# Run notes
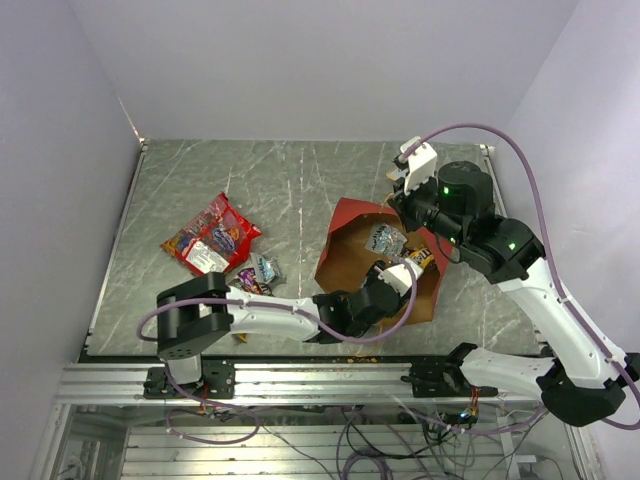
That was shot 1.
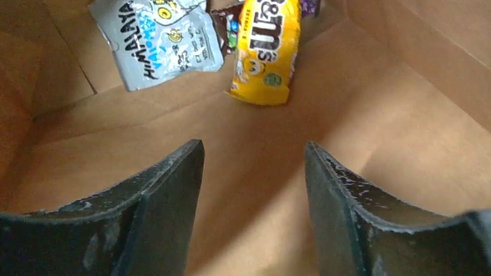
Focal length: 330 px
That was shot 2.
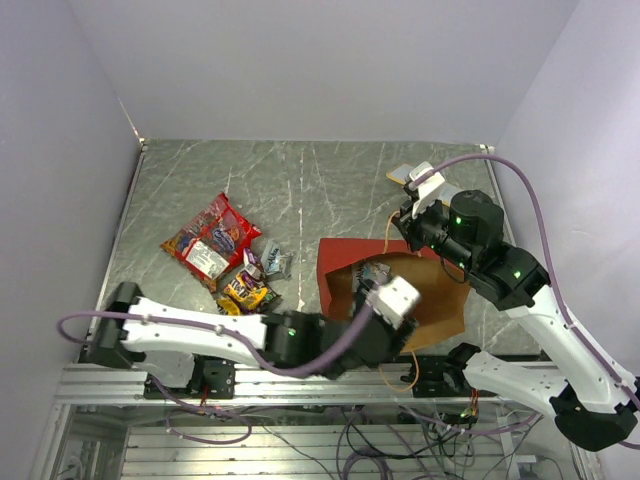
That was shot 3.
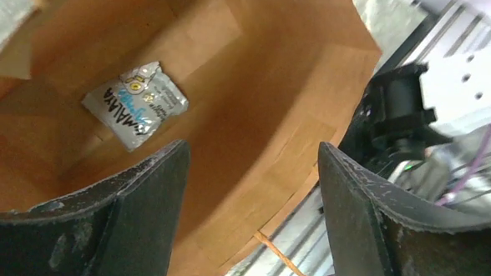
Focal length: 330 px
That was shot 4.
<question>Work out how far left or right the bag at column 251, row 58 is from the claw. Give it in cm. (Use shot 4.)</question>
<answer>left: 2.4</answer>
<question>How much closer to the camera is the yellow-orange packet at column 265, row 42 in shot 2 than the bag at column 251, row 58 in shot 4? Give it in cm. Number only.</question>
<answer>16.7</answer>
